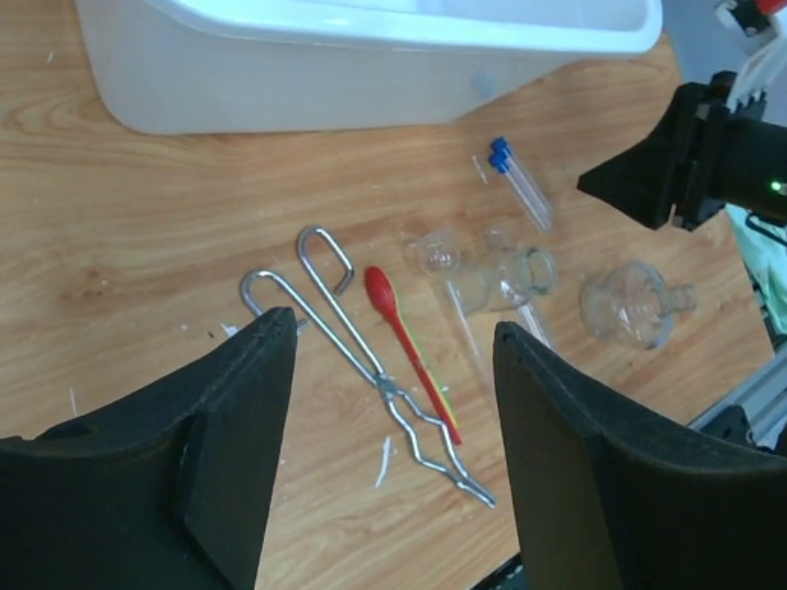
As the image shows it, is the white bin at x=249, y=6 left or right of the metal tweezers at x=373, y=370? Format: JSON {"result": "left"}
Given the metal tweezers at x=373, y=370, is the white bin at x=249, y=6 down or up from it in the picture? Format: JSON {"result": "up"}
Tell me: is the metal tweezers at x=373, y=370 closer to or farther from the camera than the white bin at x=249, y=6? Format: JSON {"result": "farther"}
